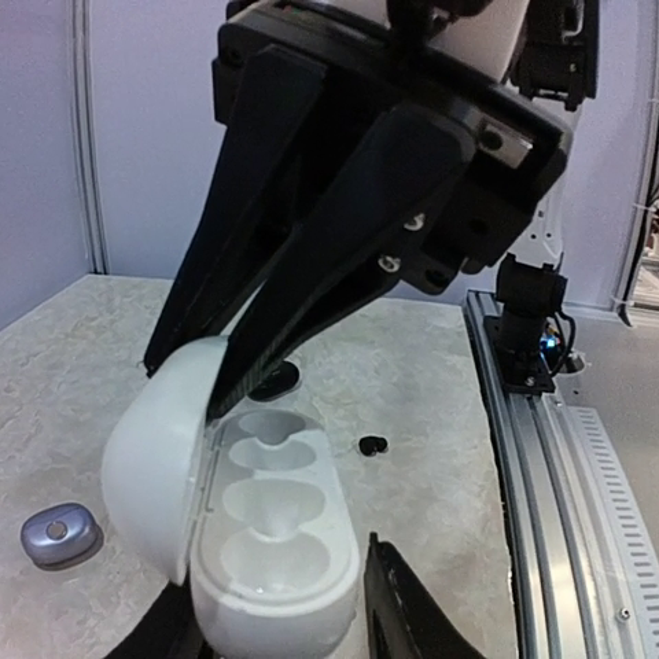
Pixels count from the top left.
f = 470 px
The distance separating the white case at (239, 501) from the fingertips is 2.8cm.
